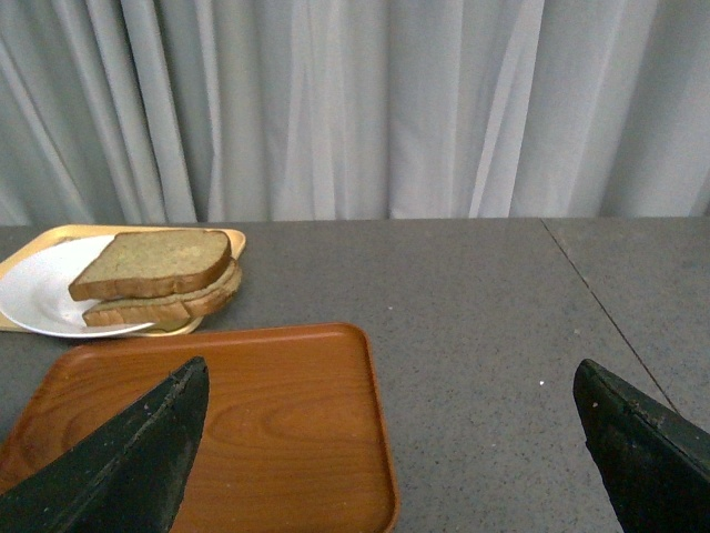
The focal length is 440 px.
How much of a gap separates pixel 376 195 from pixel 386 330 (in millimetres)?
276

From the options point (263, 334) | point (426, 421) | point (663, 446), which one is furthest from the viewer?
point (263, 334)

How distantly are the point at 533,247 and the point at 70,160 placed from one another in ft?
2.242

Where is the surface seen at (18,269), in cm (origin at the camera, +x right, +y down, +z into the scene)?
(-41.3, -0.3, 53.6)

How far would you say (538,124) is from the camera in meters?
0.594

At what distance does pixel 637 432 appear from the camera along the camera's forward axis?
7.9cm

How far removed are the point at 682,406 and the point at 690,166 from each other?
0.407 meters

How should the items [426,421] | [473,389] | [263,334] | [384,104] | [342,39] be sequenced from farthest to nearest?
[384,104]
[342,39]
[263,334]
[473,389]
[426,421]

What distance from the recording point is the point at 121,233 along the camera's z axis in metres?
0.527

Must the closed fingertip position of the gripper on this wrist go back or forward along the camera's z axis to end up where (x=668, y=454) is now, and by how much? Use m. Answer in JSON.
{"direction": "back", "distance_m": 0.028}

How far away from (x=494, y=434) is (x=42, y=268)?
556 mm

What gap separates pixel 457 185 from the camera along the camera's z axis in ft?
2.120

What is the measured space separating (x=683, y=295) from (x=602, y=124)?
0.257 m

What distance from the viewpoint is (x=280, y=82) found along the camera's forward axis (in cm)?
56.3

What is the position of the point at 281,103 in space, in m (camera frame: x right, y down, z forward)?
(-0.097, -0.221, 0.579)

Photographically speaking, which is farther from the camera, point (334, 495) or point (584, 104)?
point (584, 104)

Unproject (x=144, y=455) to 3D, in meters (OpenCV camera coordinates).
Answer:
(-0.035, 0.031, 0.074)

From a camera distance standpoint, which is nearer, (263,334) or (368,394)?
(368,394)

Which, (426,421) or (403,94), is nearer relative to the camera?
(426,421)

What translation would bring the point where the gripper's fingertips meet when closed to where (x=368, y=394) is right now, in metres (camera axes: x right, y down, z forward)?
(0.004, 0.088, 0.296)

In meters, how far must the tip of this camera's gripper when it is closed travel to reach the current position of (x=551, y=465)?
0.307

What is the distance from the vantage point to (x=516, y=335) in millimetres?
463

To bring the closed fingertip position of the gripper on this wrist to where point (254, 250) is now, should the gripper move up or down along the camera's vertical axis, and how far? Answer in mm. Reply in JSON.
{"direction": "up", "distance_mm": 52}

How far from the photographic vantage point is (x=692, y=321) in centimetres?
48.2

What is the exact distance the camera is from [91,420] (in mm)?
376

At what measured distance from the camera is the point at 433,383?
40.9 centimetres

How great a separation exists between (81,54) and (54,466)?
63.7cm
